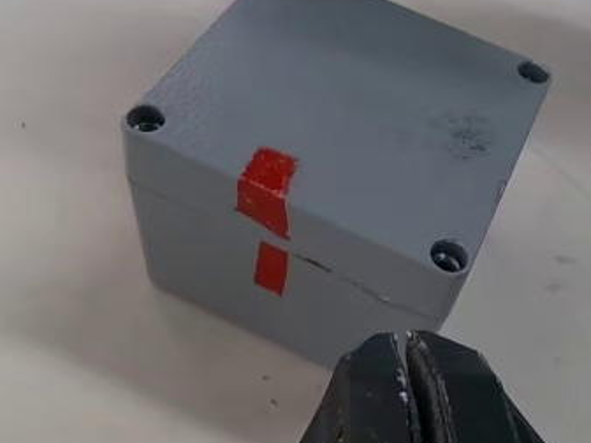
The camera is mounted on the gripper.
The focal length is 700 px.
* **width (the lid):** 7 cm.
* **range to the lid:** 15 cm.
